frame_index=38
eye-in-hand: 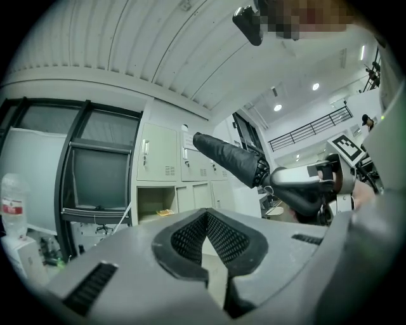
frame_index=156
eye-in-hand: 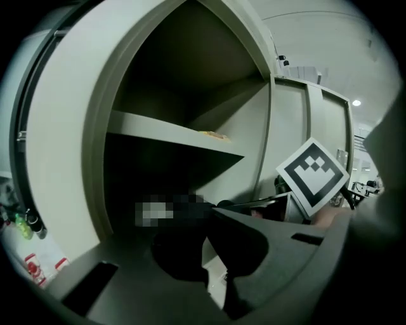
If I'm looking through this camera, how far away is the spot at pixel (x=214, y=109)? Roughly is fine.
333 mm.

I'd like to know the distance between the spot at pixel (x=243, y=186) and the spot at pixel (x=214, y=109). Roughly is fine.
288 mm.

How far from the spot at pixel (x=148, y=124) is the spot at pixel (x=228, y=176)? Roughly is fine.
251 mm.

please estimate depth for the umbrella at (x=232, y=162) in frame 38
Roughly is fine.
197 mm.

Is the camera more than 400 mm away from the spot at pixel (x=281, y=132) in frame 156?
No.

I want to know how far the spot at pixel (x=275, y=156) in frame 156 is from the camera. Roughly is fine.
191 mm.

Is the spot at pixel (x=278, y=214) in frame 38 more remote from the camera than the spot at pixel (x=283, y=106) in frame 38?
No.

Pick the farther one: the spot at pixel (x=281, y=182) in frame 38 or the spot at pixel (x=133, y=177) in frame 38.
The spot at pixel (x=133, y=177) in frame 38.

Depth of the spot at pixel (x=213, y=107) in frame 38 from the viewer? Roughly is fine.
1854 mm.

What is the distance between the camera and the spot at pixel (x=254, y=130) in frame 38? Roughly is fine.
5450 mm.

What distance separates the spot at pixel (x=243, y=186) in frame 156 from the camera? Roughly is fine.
245 mm.

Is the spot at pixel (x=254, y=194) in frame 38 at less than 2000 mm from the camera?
Yes.

